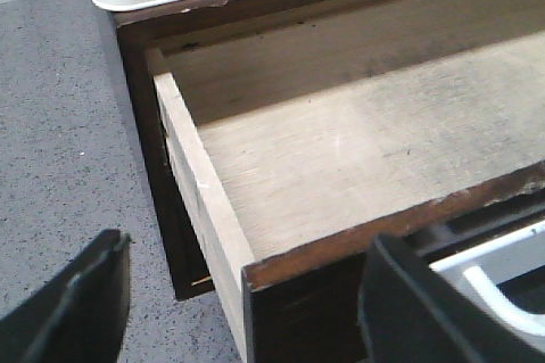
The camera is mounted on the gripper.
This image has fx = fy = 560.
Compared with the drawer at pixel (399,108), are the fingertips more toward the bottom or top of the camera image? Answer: bottom
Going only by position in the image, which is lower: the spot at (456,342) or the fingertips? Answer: the spot at (456,342)
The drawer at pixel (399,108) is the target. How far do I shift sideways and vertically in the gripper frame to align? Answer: 9.0 centimeters right, 3.9 centimeters down
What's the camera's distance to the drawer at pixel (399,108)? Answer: 32.0 centimeters
